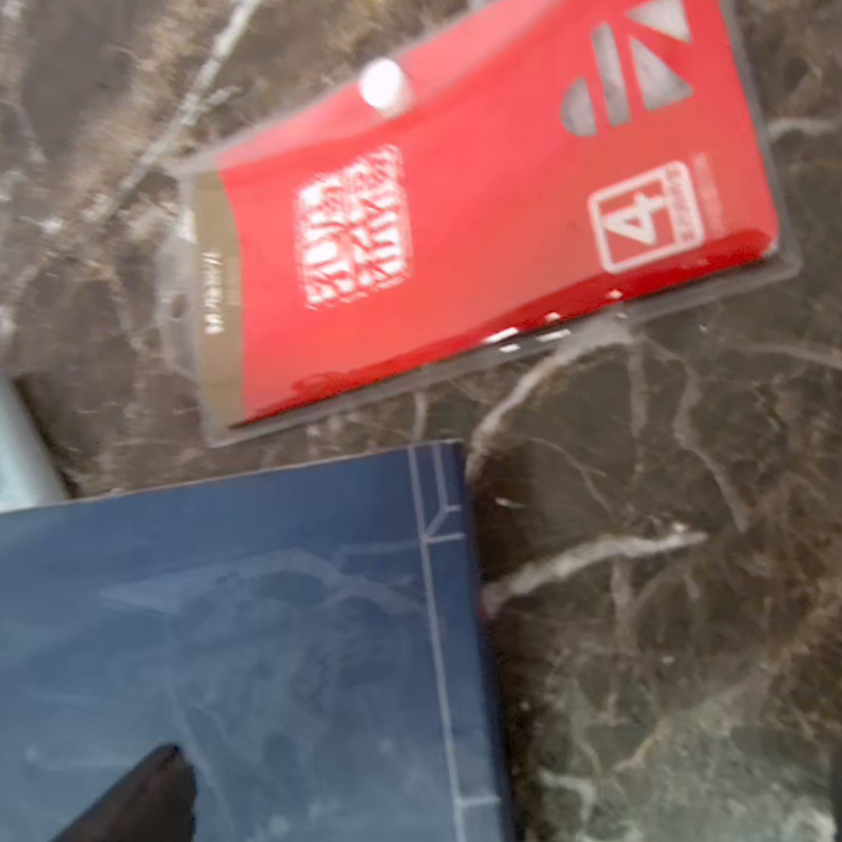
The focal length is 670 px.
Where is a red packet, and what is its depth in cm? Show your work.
Location: (403, 237)
Endpoints: (410, 46), (502, 355)
Span in the image = sqrt((502 - 410)^2 + (355 - 46)^2) = 322 px
True span ≈ 8.2 cm
Depth = focal length * true span / span in the image = 670 * 8.2 / 322 = 17.1 cm
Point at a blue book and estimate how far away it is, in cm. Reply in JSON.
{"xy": [251, 620], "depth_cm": 13.8}
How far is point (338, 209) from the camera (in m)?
0.184
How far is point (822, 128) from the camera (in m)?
0.139
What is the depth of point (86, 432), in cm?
23.4
